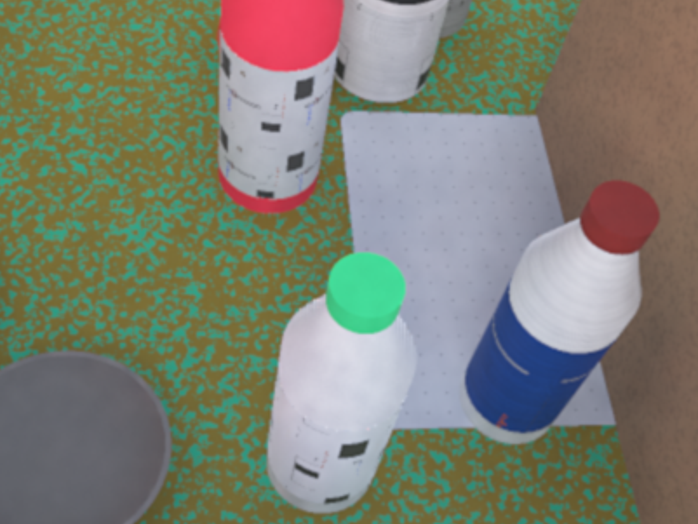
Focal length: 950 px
If I'm looking through this camera, how far away is pixel column 582, row 406? Reply in plain English.
553 mm.
Quick one: depth of pixel column 655, row 192? Reply in plain English.
505 mm from the camera.
please estimate depth for the bottle at column 559, row 315
Reply in plain English.
429 mm, roughly.
Am I right that pixel column 415, row 450 is closer to the camera than pixel column 352, row 87, or not?
yes
Say the depth of pixel column 530, row 322. Reply in plain English.
Estimated at 444 mm.
is the jar at column 392, row 9 more distant from the lens than pixel column 570, row 380
yes
What's the distance from my viewpoint to pixel column 277, row 105? Reply in plain English.
524 mm, roughly.
